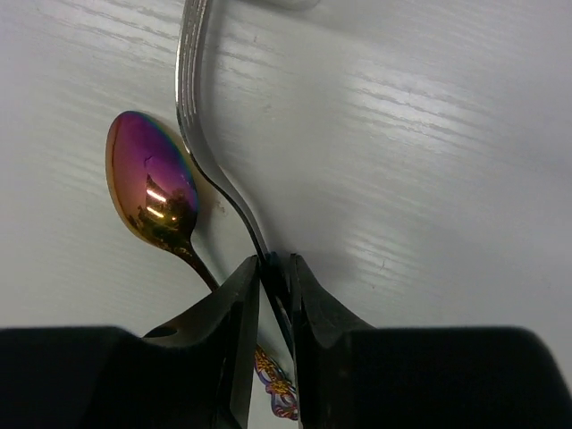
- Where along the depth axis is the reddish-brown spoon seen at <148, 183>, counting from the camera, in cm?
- 13 centimeters
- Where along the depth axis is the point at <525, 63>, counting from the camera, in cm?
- 12 centimeters
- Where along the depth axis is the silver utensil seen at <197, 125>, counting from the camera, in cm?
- 13 centimeters
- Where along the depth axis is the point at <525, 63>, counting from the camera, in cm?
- 12 centimeters
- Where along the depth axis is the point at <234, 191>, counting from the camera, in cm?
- 14 centimeters
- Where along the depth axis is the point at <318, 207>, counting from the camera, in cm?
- 14 centimeters
